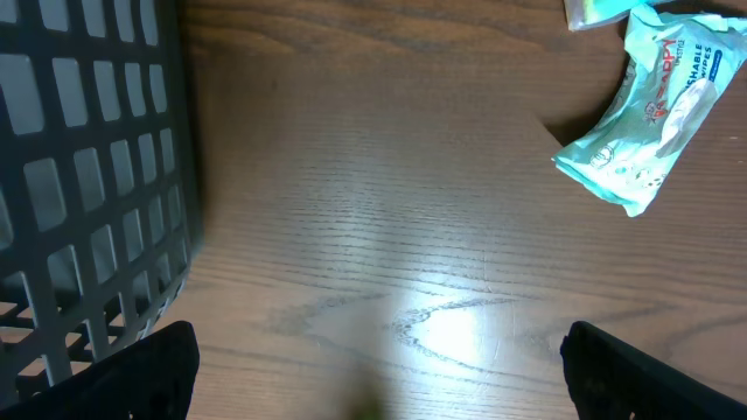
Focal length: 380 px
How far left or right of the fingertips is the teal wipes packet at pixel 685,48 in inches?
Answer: Right 6.4 inches
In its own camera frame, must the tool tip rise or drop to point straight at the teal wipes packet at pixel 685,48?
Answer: Up
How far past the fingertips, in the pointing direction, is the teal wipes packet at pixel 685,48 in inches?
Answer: 5.7 inches
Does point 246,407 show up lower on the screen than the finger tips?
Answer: Yes
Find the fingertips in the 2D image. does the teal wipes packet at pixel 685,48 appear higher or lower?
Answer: Higher
